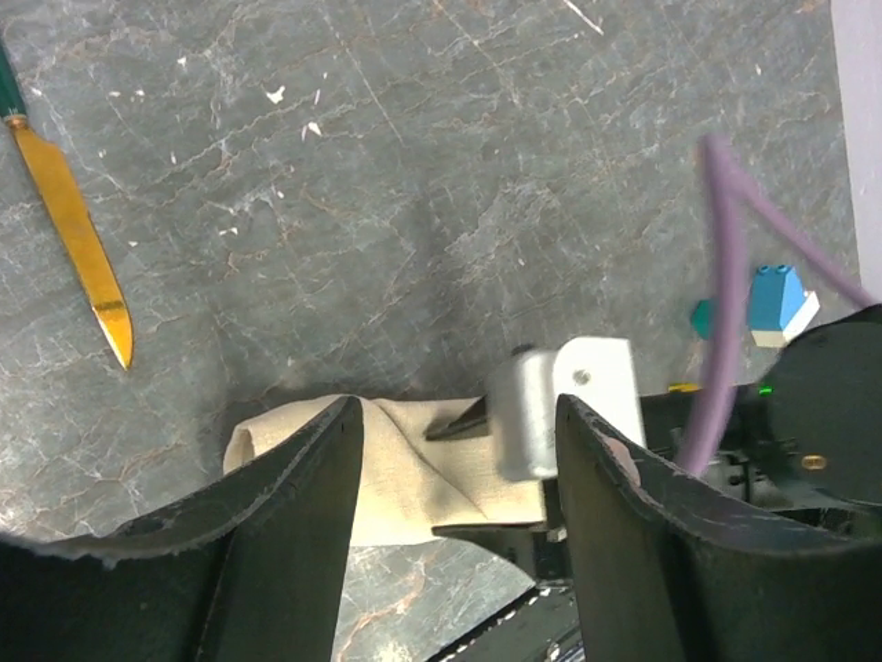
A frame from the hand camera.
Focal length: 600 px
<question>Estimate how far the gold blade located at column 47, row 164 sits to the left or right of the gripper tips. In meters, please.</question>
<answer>0.181 m left</answer>
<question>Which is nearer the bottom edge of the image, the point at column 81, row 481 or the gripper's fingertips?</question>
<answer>the point at column 81, row 481</answer>
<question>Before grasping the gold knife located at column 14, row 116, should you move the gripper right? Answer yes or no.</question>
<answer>no</answer>
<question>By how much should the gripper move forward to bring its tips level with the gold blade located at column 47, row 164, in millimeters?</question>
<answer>143 mm</answer>
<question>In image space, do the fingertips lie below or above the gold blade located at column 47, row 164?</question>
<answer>below</answer>
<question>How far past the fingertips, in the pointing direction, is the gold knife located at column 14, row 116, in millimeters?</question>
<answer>150 mm</answer>
